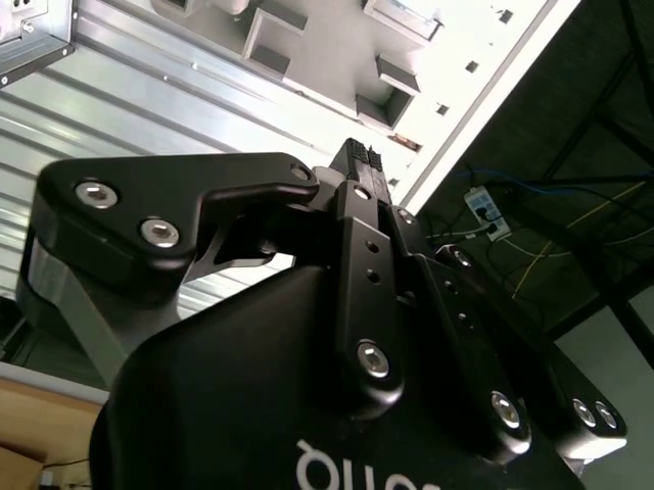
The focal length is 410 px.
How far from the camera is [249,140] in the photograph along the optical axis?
0.372m

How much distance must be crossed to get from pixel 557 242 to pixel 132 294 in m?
1.566

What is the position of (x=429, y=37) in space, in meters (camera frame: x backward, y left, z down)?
(-0.295, -0.077, -0.151)

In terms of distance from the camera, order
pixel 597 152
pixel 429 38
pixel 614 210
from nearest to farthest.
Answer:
pixel 429 38 → pixel 597 152 → pixel 614 210

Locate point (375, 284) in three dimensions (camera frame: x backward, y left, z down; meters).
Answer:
(-0.090, -0.011, 0.009)

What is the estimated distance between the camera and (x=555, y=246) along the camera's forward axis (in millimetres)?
1446

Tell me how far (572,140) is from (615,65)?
0.216 metres

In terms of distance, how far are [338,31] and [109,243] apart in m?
0.288

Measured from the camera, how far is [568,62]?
3.569 feet

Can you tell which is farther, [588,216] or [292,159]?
[588,216]

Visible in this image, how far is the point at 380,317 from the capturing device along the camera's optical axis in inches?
3.19

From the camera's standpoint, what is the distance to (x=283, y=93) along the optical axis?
1.129 feet

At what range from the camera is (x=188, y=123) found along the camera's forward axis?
363mm

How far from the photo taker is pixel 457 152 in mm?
369

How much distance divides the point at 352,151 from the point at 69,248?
0.115 metres

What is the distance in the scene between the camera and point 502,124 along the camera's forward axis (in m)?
1.205

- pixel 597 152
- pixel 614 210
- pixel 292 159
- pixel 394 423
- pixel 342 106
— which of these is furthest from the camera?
pixel 614 210

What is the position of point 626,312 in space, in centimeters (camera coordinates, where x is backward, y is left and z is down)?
(-112.3, -84.7, 19.5)

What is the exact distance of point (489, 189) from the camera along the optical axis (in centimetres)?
134.5

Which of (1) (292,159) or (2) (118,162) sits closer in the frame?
(2) (118,162)

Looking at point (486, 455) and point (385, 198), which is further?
point (385, 198)

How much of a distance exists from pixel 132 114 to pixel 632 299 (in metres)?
1.392
